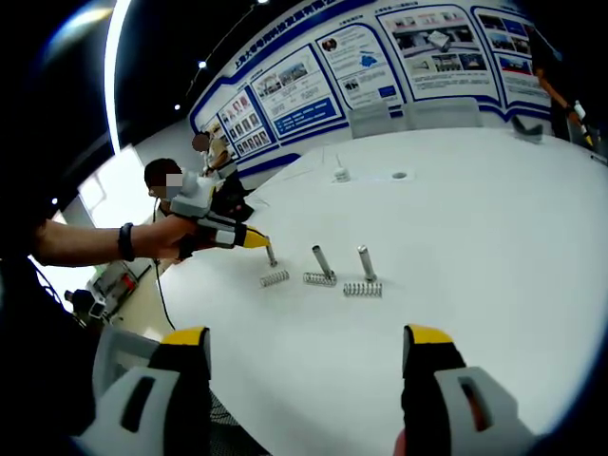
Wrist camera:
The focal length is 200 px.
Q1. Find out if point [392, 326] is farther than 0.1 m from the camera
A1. yes

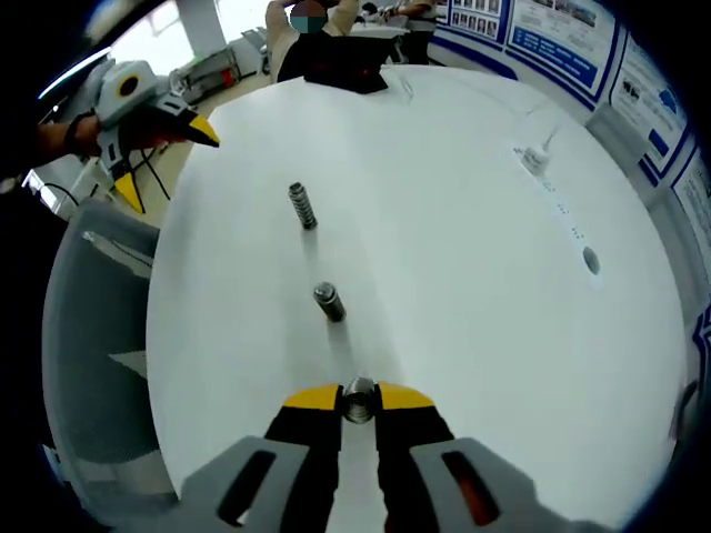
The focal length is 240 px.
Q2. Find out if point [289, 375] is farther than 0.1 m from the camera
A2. yes

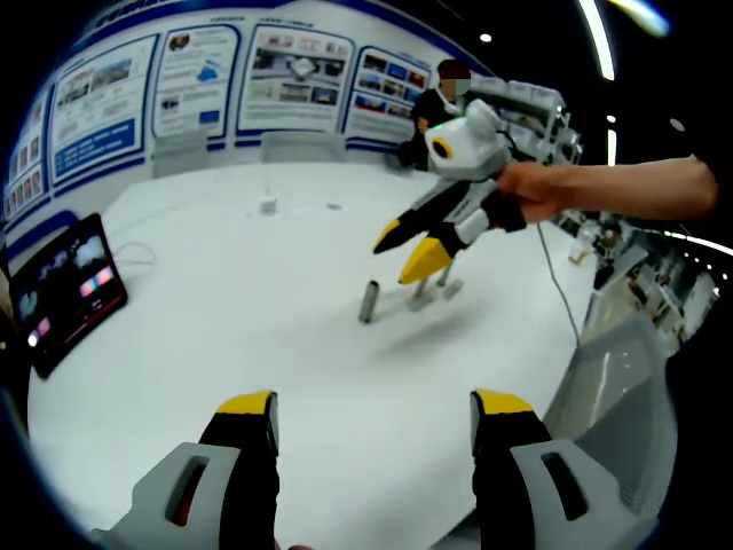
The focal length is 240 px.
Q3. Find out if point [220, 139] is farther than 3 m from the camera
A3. no

